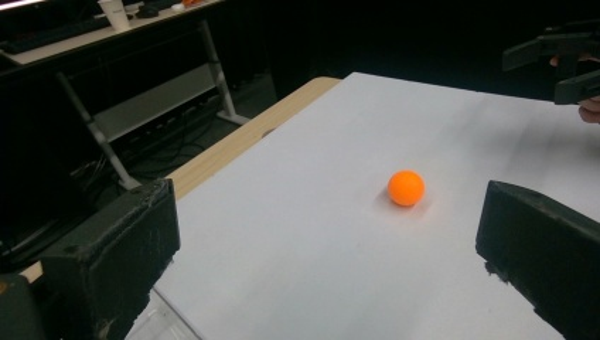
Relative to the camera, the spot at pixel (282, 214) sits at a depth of 38.0 centimeters.
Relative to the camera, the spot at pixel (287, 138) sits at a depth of 51.2 centimeters.
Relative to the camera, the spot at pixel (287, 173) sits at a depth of 44.0 centimeters.
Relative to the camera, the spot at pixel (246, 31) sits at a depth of 228.8 centimeters.
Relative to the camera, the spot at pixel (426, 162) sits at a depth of 41.7 centimeters.
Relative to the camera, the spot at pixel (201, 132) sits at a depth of 194.7 centimeters.
